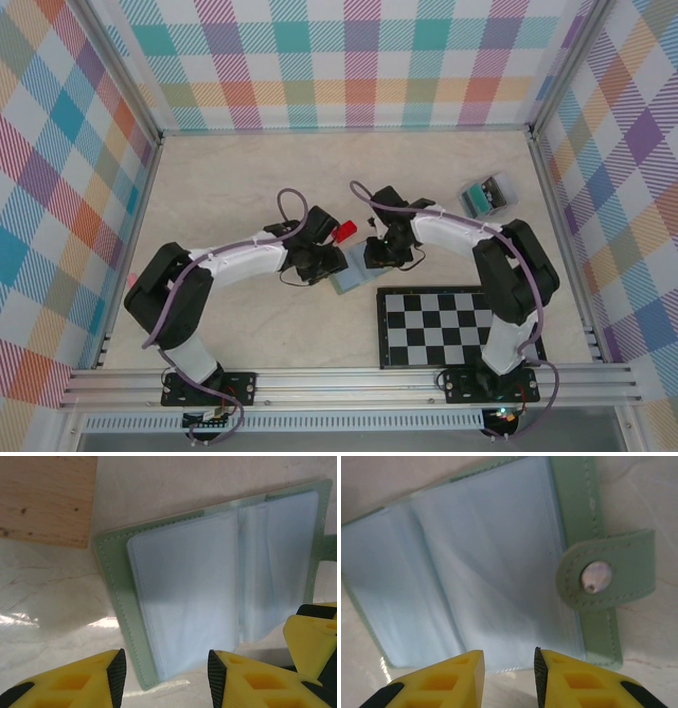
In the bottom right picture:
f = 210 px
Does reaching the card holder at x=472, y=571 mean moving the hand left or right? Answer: Left.
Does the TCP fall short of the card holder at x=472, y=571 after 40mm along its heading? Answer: Nope.
